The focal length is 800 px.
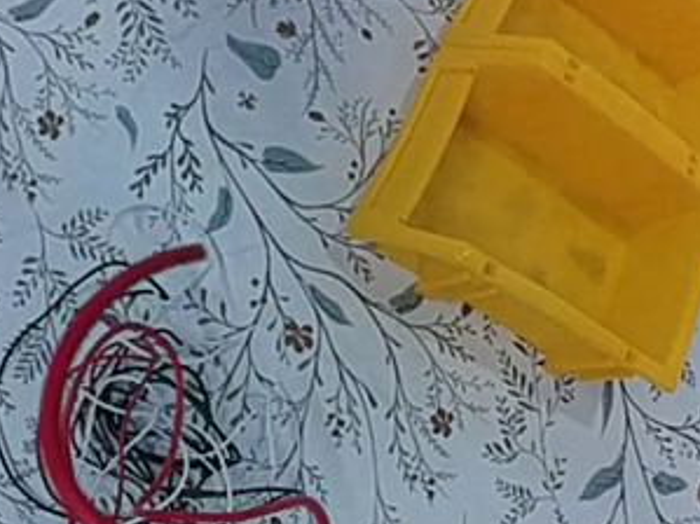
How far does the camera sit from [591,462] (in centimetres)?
44.3

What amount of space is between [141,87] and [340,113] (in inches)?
4.22

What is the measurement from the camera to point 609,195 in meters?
0.453

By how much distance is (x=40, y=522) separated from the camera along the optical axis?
1.114ft

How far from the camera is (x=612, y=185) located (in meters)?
0.443

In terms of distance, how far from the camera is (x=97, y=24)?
1.276 feet

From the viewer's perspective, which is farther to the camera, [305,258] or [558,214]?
[558,214]

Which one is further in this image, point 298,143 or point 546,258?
point 546,258

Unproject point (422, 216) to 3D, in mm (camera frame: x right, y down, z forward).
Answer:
(39, -24, 428)

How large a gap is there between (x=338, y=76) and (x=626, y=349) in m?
0.209

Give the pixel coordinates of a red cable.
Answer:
[62, 459]

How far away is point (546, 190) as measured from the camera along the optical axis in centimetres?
45.9

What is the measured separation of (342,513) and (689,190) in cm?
25.2

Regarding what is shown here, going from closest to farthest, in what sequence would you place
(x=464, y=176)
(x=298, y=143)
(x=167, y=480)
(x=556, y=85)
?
1. (x=167, y=480)
2. (x=556, y=85)
3. (x=298, y=143)
4. (x=464, y=176)

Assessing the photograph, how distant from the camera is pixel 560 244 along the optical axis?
1.498 ft

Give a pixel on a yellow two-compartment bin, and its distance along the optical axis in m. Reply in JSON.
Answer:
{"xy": [537, 302], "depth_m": 0.359}

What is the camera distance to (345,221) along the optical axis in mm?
416

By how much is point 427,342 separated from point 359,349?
39 millimetres

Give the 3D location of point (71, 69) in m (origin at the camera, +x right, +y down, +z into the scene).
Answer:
(-0.141, -0.099, 0.381)
